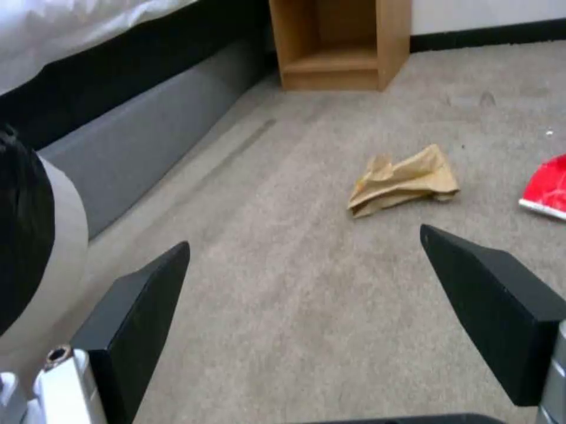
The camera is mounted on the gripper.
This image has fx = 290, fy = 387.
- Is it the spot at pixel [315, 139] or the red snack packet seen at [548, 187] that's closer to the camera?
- the red snack packet seen at [548, 187]
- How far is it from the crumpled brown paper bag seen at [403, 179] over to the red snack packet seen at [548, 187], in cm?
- about 20.8 cm
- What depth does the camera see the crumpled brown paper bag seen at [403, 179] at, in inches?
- about 20.4 in
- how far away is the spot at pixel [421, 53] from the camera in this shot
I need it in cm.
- about 109.3 cm
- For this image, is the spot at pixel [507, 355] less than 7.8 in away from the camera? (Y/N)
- Y
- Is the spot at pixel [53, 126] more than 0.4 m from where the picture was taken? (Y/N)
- Y
